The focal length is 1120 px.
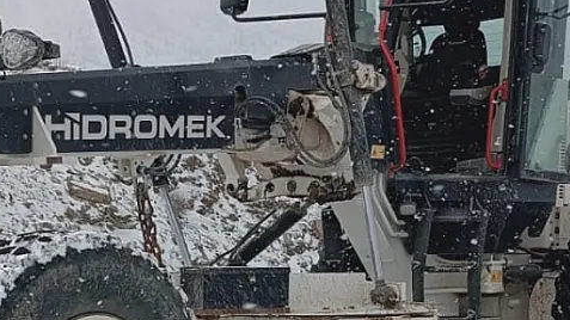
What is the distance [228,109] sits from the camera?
485 cm

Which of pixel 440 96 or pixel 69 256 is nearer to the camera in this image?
pixel 69 256

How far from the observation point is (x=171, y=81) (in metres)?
4.68

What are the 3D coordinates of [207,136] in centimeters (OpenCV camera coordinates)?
(-33, -10, 478)

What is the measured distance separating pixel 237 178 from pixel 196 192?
7141 millimetres

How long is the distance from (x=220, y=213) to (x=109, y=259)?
29.6 feet

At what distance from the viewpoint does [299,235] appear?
13.1 m

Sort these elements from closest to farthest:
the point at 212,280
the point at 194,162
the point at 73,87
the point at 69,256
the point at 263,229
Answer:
the point at 69,256 → the point at 73,87 → the point at 212,280 → the point at 263,229 → the point at 194,162

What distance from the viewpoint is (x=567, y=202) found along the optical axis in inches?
296

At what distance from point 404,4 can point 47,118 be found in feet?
8.41

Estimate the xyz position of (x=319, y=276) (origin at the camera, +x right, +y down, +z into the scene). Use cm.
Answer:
(16, 55, 529)

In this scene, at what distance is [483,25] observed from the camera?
699 centimetres

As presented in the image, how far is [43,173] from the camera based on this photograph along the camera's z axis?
11.5 meters

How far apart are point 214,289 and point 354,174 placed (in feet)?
2.96

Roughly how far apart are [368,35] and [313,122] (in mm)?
1704

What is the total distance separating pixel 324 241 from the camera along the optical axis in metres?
6.84

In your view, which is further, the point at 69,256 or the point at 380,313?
the point at 380,313

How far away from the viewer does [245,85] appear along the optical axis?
16.2 ft

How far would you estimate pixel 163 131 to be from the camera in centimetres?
466

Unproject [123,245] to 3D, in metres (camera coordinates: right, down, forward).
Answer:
(-0.55, 0.29, 3.79)

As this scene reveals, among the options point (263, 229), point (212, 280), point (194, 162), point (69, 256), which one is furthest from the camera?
point (194, 162)

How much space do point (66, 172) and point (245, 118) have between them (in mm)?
7294

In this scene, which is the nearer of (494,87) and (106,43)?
(106,43)
